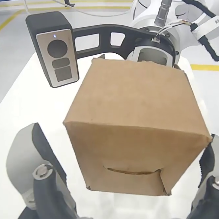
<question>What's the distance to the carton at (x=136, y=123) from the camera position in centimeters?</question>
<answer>8.8</answer>
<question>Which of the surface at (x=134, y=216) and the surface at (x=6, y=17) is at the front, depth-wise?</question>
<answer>surface at (x=134, y=216)</answer>
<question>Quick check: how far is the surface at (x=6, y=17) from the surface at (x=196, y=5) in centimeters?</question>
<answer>333.3</answer>
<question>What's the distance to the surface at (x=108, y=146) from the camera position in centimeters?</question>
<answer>10.0</answer>
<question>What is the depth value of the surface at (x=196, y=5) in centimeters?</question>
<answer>18.6</answer>
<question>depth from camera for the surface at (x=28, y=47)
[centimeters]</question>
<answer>200.0</answer>
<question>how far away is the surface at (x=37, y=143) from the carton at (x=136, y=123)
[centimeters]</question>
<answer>6.0</answer>
